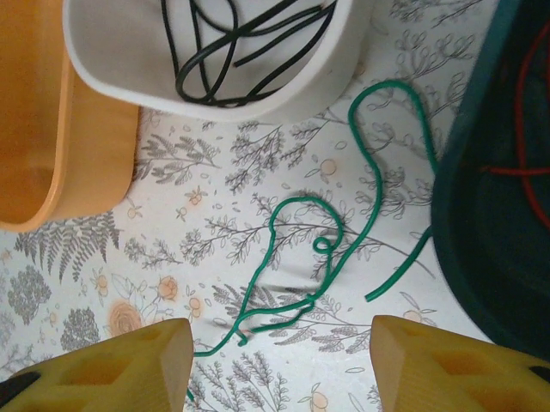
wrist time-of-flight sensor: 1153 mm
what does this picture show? it shows a gripper's view of a tangled green cord on a floral-patterned surface with several open containers around it.
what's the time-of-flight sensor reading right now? it's reading 1153 mm.
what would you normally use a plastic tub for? it's normally used for holding and storing small things.
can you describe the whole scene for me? a few open containers sit around the edges of a pale surface printed with grey plants and peach flowers, and some of them hold dark or red cord. a green cord lies loosely looped and tangled in the middle. two yellowish gripper fingers poke in at the bottom of the view.
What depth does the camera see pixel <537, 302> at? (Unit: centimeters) 13.7 cm.
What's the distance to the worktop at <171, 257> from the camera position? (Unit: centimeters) The worktop at <171, 257> sits about 23.9 cm away.
